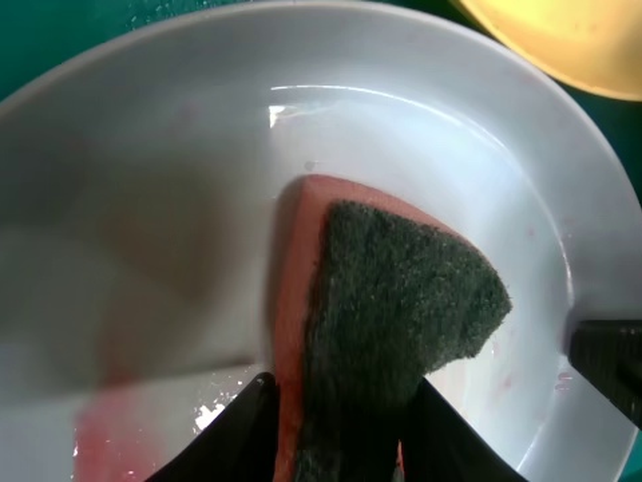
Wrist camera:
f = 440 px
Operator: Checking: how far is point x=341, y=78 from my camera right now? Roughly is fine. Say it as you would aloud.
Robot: Nine centimetres.
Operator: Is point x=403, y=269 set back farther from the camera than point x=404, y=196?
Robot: No.
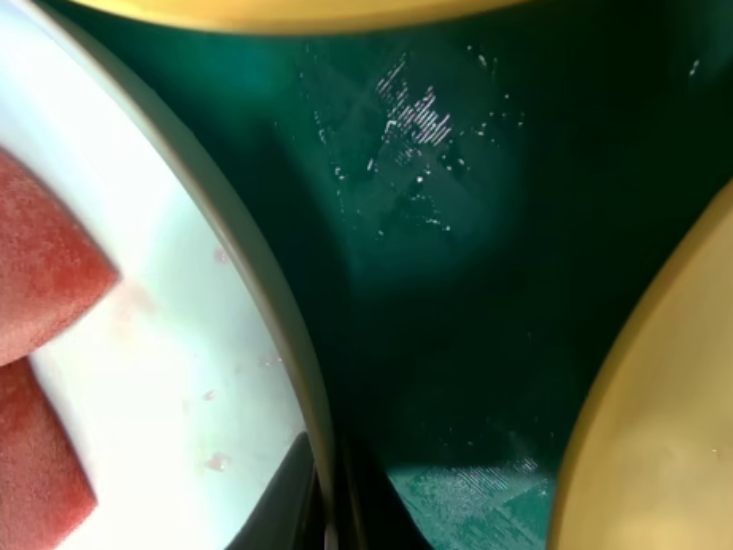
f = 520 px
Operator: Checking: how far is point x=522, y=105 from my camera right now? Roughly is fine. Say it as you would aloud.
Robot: Seven centimetres.
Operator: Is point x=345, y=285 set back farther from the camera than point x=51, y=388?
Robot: No.
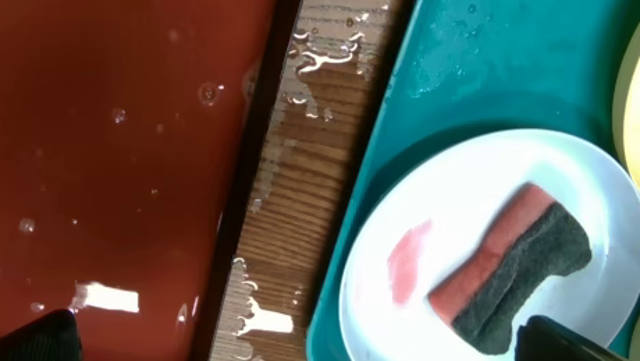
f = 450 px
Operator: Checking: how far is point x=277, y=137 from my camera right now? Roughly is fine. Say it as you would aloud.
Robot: Twenty-three centimetres.
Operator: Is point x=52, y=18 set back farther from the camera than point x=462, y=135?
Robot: No.
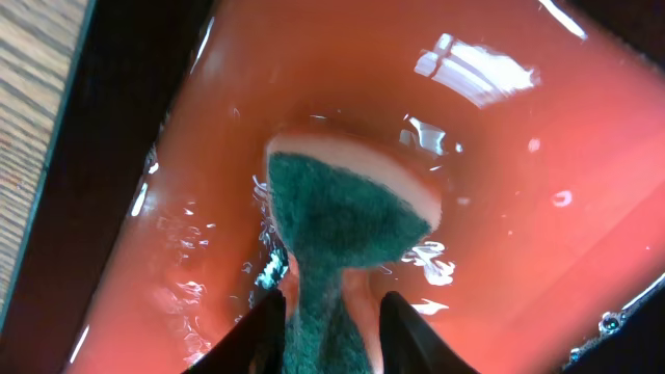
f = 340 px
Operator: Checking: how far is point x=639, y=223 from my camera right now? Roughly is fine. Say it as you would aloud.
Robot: Eleven centimetres.
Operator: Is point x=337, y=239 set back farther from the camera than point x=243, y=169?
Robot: No.
